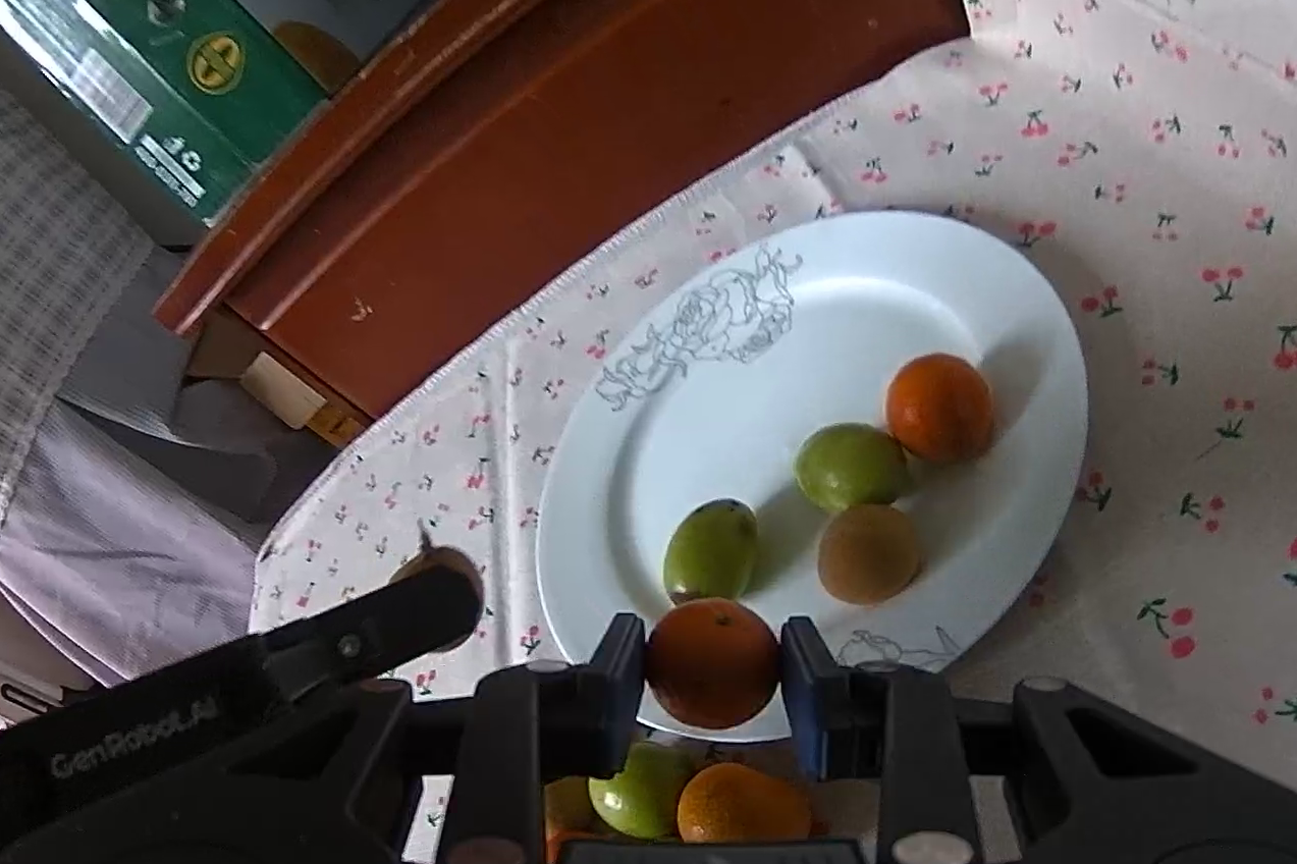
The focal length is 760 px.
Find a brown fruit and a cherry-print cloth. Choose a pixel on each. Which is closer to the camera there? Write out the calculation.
Brown fruit: pixel (867, 551), depth ≈ 19.5 cm
Cherry-print cloth: pixel (1278, 380), depth ≈ 17.1 cm
Depths: 17.1 < 19.5
Closer to the camera: cherry-print cloth
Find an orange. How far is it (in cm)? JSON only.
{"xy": [712, 664], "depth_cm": 13.3}
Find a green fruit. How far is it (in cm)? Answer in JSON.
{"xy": [641, 789], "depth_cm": 19.4}
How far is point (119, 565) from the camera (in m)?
0.52
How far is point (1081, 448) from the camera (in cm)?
18.4
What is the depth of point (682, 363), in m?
0.31
